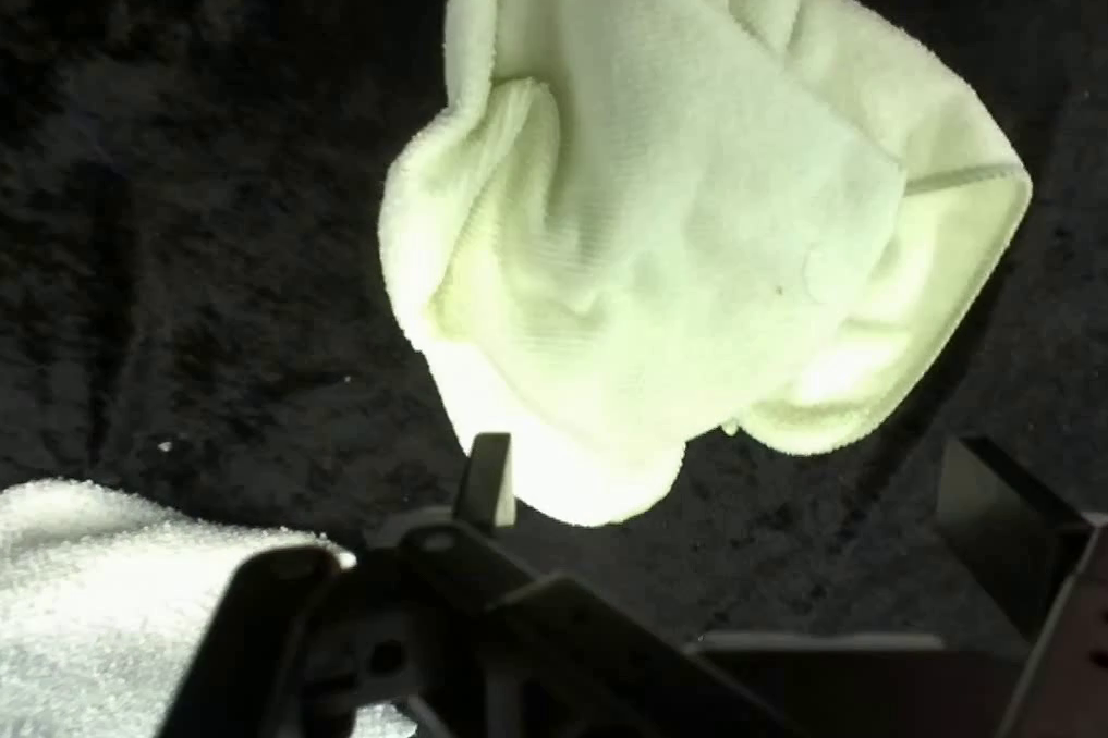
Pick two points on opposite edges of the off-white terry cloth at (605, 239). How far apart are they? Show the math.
Real size ≈ 19.8 cm
Edge pixels: (380, 239), (1009, 239)
Size in the image = 1009 − 380 = 629 px
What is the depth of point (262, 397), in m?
0.296
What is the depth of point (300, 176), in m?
0.267
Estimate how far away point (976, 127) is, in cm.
24.5
